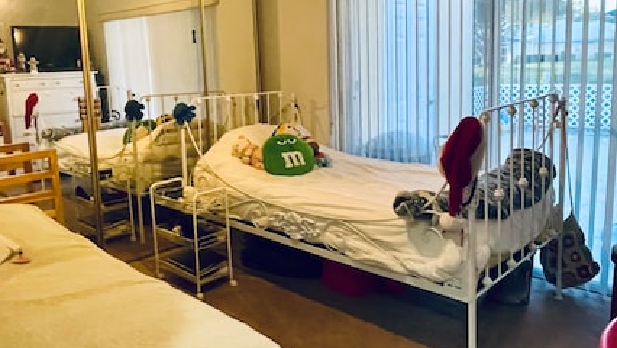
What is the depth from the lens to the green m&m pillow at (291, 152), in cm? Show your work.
Opposite edges: (261, 155), (314, 155)
Physical size parallel to the image plane ~ 32.4 cm
Size in the image = 314 - 261 = 53 px
Focal length ~ 520 px
Depth = focal length * physical size / size in the image = 520 * 32.4 / 53 = 317.9 cm
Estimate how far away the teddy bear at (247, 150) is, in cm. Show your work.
Opposite edges: (231, 147), (263, 166)
Physical size parallel to the image plane ~ 24.0 cm
Size in the image = sqrt((263 - 231)**2 + (166 - 147)**2) = 37 px
Depth = focal length * physical size / size in the image = 520 * 24.0 / 37 = 337.3 cm
